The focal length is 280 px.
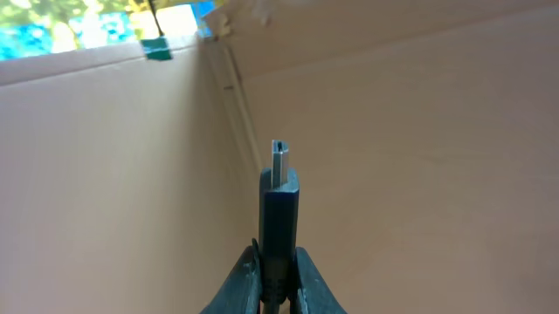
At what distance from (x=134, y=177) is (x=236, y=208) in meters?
0.233

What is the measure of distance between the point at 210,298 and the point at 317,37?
57.5 cm

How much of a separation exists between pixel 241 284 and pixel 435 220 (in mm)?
428

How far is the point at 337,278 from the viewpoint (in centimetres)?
57.8

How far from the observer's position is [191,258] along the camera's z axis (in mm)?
589

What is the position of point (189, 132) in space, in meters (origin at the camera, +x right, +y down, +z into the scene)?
(-0.172, -0.048, 0.564)

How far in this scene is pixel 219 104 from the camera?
1.970ft

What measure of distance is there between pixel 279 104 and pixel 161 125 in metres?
0.225

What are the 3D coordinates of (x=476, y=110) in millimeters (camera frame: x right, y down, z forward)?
(243, -56, 342)

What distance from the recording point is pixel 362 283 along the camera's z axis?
542mm

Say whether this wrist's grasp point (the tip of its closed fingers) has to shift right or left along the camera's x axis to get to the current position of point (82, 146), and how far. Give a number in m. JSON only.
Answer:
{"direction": "left", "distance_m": 0.311}

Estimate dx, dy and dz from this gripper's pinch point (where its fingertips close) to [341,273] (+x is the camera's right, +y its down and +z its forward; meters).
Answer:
(0.130, 0.201, 0.473)

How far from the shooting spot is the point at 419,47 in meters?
0.353

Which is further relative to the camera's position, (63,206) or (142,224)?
(142,224)

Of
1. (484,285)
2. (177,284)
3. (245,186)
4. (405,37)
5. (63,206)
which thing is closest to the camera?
(405,37)

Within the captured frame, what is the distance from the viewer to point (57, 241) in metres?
0.439

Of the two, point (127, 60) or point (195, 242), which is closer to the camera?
point (127, 60)

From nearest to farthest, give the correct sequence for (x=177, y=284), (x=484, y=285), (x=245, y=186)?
(x=484, y=285) < (x=177, y=284) < (x=245, y=186)

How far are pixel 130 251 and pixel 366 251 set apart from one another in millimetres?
425

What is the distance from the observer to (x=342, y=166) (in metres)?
0.469

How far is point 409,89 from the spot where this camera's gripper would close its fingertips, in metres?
0.354

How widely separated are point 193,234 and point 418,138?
0.458 metres

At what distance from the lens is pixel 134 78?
0.491 m

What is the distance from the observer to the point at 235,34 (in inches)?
19.87

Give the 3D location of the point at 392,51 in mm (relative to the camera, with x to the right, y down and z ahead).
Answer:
(153, -138, 371)

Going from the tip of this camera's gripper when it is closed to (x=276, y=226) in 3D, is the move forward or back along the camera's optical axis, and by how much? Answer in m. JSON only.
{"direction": "back", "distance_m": 0.017}
